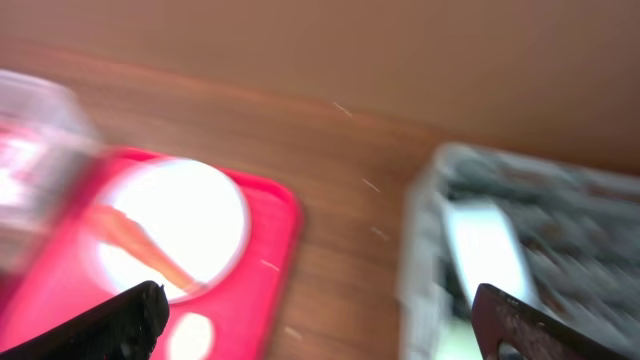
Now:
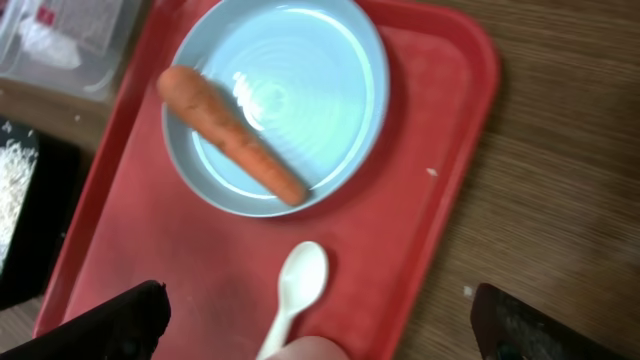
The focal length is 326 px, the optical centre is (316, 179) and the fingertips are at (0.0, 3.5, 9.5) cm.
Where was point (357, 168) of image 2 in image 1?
[230, 265]
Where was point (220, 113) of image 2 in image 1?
[136, 234]
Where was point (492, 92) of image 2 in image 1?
[298, 221]
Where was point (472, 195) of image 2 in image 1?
[296, 277]
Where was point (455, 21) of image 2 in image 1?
[276, 185]
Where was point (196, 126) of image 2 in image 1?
[120, 243]
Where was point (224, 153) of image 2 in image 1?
[140, 260]
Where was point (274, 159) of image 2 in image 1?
[174, 263]
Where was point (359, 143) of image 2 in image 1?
[233, 251]
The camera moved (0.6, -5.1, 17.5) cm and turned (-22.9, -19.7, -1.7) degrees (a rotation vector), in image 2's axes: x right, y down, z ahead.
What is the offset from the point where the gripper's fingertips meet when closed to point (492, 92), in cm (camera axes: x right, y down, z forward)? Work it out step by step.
Same point in image 1: (298, 221)
Lens distortion: small
Corrected for the turn = (298, 221) rotated by (22.9, 19.7, 1.7) degrees = (416, 87)
Disparity in x = 416 - 492 = -76 px
Pixels from centre = 416 - 316 = 100 px
Depth = (focal length · move right - pixels from centre · move ahead) / disparity = (326 · 0.6 - 100 · 17.5) / (-76) = (195.6 - 1750) / (-76) = -1554.4 / (-76) = 20.5 cm
Right of the camera = (x - centre x) · depth / focal length = (492 - 316) · 20.5 / 326 = 11.1 cm
Down from the camera = (y - centre y) · depth / focal length = (92 - 179) · 20.5 / 326 = -5.5 cm
Offset = (right, down, depth) - fingertips = (11.1, -5.5, 20.5) - (0.0, 3.5, 9.5) = (11.1, -9.0, 11.0) cm
Would the fingertips close on that exact spot? no
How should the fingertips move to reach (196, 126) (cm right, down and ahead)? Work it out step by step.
Same point in image 1: (120, 243)
Lens distortion: small
Corrected for the turn = (120, 243) rotated by (22.9, 19.7, 1.7) degrees = (251, 106)
Disparity in x = 251 - 196 = 55 px
Pixels from centre = 251 - 316 = -65 px
Depth = (focal length · move right - pixels from centre · move ahead) / disparity = (326 · 0.6 - (-65) · 17.5) / 55 = (195.6 - (-1137.5)) / 55 = 1333.1 / 55 = 24.2 cm
Right of the camera = (x - centre x) · depth / focal length = (196 - 316) · 24.2 / 326 = -8.9 cm
Down from the camera = (y - centre y) · depth / focal length = (126 - 179) · 24.2 / 326 = -3.9 cm
Offset = (right, down, depth) - fingertips = (-8.9, -3.9, 24.2) - (0.0, 3.5, 9.5) = (-8.9, -7.4, 14.7) cm
Would the fingertips close on that exact spot? no
